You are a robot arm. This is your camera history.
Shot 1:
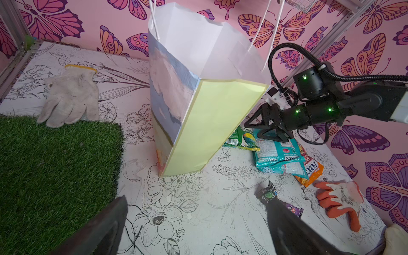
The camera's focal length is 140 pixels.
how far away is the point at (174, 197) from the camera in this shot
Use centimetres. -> 32.7 cm
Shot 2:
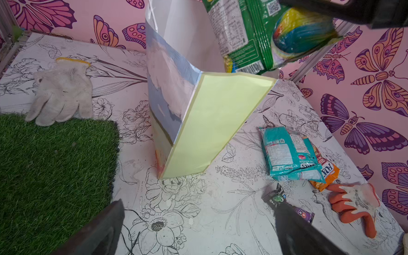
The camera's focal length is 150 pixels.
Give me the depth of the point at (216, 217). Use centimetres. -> 34.4 cm
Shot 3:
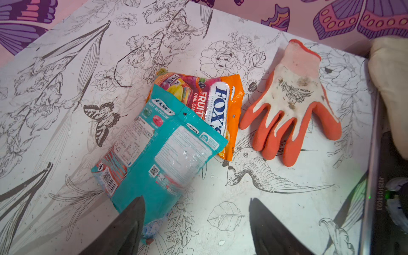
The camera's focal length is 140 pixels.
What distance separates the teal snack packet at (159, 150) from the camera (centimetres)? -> 19.3 cm
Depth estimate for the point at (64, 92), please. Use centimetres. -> 28.7 cm
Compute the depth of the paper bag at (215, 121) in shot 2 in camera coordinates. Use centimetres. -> 23.0 cm
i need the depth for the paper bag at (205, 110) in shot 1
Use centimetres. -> 20.4 cm
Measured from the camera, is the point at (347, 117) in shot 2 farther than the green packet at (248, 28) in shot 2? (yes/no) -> yes
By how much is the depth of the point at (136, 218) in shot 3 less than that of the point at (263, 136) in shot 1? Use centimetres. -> 35.8 cm
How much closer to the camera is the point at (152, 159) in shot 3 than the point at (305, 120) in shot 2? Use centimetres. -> 51.2 cm
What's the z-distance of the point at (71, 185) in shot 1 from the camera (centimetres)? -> 26.7 cm
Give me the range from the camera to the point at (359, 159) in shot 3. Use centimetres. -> 21.5 cm
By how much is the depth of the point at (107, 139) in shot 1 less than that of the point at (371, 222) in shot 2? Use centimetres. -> 13.8 cm
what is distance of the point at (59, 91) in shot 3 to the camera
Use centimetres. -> 28.9 cm
